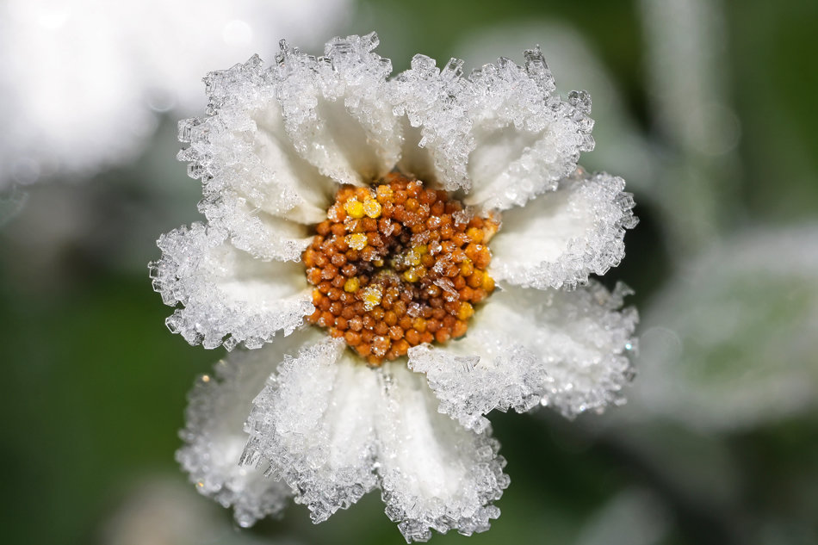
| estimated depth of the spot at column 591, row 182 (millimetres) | 70 |
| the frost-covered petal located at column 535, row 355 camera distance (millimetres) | 71 |
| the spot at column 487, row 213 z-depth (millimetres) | 73 |
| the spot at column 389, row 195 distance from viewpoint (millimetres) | 74 |
